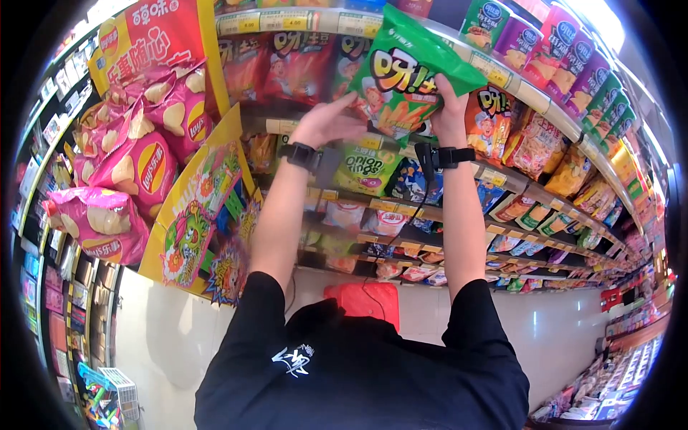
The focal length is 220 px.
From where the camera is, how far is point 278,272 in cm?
30.8

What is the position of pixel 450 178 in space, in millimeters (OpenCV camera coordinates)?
(169, -67, 330)

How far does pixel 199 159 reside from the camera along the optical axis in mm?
288

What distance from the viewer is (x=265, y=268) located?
301 millimetres

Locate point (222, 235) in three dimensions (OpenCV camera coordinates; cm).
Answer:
(-30.0, 4.0, 46.8)

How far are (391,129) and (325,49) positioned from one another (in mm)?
234

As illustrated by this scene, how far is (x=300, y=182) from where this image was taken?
0.33 m

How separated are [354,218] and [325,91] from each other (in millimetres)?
504

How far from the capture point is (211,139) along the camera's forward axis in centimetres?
30.2

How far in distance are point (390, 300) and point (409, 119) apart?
85.2cm

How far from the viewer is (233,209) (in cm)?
45.5

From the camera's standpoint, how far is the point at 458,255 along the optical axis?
12.52 inches

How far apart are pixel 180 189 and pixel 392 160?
0.44 metres

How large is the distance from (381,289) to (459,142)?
0.82 metres

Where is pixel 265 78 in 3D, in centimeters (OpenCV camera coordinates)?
(-18.4, -31.8, 39.8)

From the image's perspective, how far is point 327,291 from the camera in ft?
4.69

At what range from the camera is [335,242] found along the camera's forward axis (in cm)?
105.5
